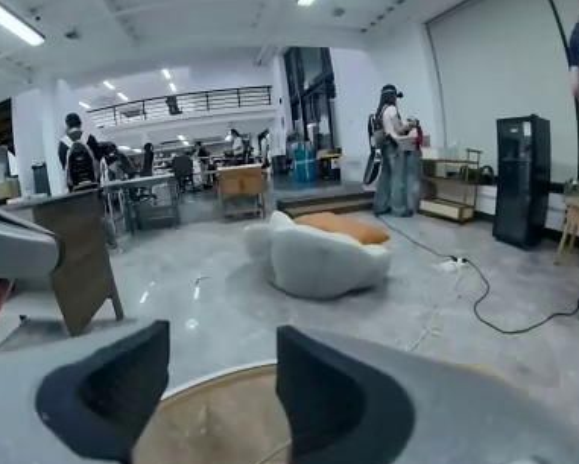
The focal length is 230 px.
Q: Distance from camera to pixel (x=123, y=276): does it exceed 390 cm? (Y/N)
A: N.
Q: Based on this photo, what's the distance between pixel (x=395, y=133) and pixel (x=243, y=0)?
A: 259 cm.
Q: What's the depth of pixel (x=243, y=0) in this frame?
A: 208 cm.
Q: Compare the depth of pixel (x=161, y=34) and pixel (x=385, y=37); which is closer to the camera?
A: Pixel (x=161, y=34).
Q: Is the distance from the camera to pixel (x=230, y=333) greater than the distance to pixel (x=395, y=133)? (Y/N)
A: N.
Q: Depth reading at pixel (x=104, y=34)?
A: 169 cm.
Q: Roughly how far is pixel (x=104, y=34) from pixel (x=385, y=37) in the actual scene?
A: 436 cm.
